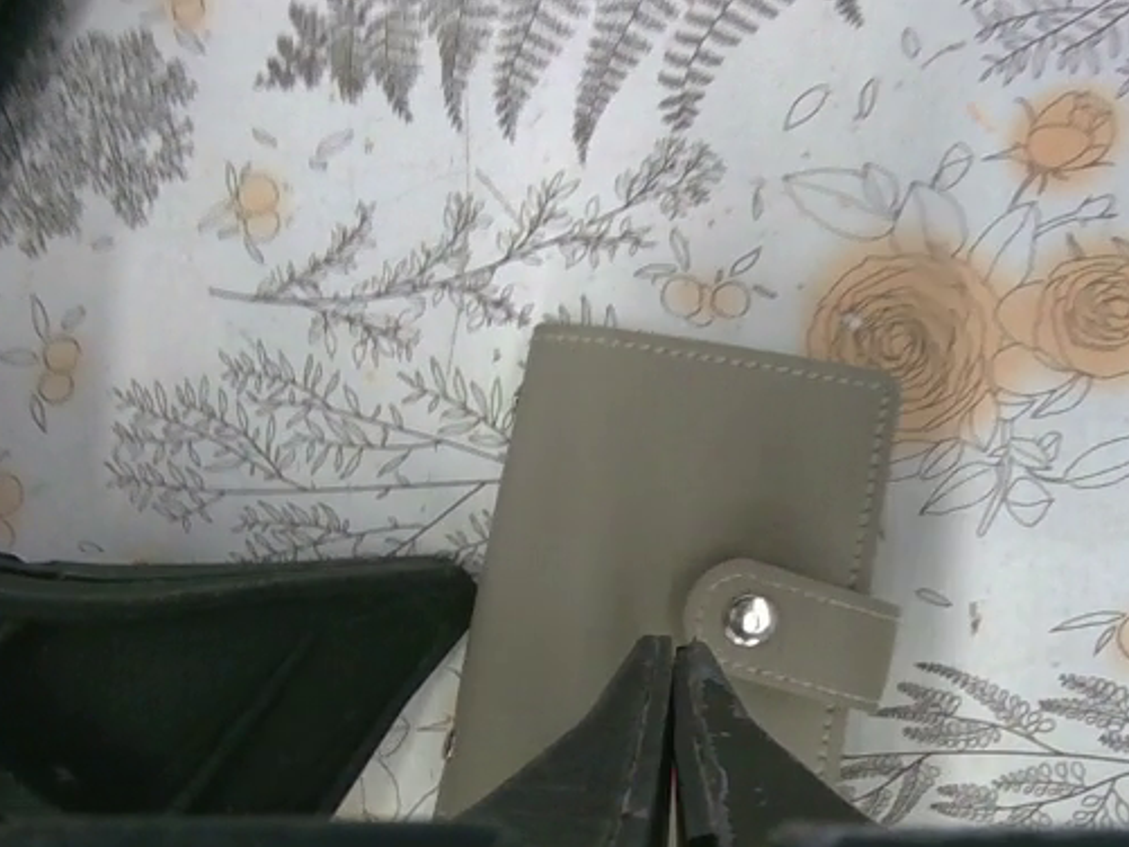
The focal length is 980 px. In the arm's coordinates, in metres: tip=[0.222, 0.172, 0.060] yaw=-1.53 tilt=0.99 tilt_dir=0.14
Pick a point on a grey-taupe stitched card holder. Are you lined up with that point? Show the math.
Grey-taupe stitched card holder: at (699, 449)
Spot straight below the gripper: (718, 661)
Offset right in the picture: about 0.000 m
Offset up in the picture: about 0.041 m
Picture right, in the arm's axes = (cos(yaw), sin(yaw)) = (cos(-1.53), sin(-1.53)) = (0.041, -0.999)
Picture up, in the arm's axes = (-sin(yaw), cos(yaw)) = (0.999, 0.041)
Move = offset right * picture right + offset up * picture up = 0.000 * (0.041, -0.999) + 0.041 * (0.999, 0.041) = (0.041, 0.002) m
Goal = tip + move = (0.222, 0.172) + (0.041, 0.002) = (0.263, 0.174) m
Length of the move = sqrt(0.041^2 + 0.002^2) = 0.041 m
Lined up (within 0.02 m)? 0.041 >= 0.02, so no
